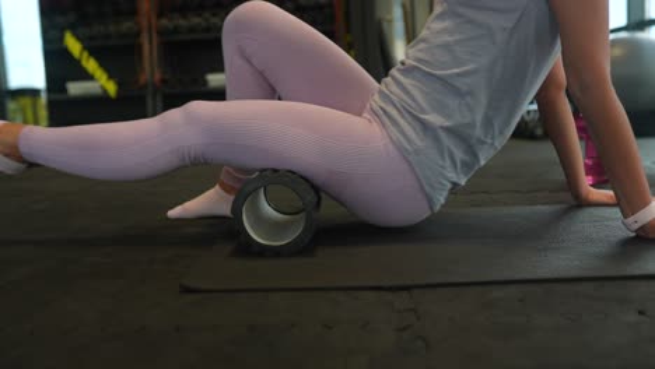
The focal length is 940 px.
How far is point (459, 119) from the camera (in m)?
1.465
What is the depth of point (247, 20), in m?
1.612
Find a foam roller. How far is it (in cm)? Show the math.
Location: (275, 218)
Opposite edges: (238, 243), (314, 186)
Span in the image = √((314 − 238)² + (243 − 186)²) = 95 px
True span ≈ 15.0 cm
Distance = focal length × true span ÷ span in the image = 940 × 15.0 ÷ 95 = 148.4 cm
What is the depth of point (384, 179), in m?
1.476
